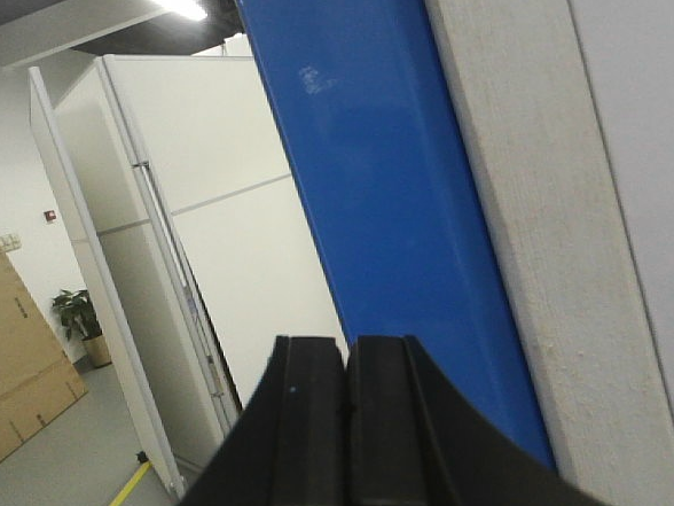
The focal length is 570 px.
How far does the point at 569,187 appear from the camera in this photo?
170 mm

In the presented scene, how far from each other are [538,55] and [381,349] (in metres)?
0.110

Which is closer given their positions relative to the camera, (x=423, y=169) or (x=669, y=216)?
(x=423, y=169)

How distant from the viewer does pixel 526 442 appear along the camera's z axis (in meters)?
0.298

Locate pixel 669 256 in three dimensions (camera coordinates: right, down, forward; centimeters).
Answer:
(13.2, 0.1, 22.5)

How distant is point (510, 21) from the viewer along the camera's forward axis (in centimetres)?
17.7

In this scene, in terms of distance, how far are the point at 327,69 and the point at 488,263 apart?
90 millimetres

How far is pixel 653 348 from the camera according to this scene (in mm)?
210

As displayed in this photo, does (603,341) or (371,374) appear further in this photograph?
(603,341)

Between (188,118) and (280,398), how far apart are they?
219.3 cm

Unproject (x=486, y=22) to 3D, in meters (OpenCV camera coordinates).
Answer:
(0.047, -0.072, 0.174)

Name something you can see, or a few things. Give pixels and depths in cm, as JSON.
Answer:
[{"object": "white textured frame post", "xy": [528, 201], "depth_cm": 17.2}, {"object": "blue door", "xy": [378, 187], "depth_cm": 16.8}]

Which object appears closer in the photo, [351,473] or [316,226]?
[351,473]

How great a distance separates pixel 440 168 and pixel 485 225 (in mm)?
39

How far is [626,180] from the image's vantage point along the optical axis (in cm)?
19.7

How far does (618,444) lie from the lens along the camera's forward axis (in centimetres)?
25.3

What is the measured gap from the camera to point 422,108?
157 millimetres

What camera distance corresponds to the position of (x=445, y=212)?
178 mm
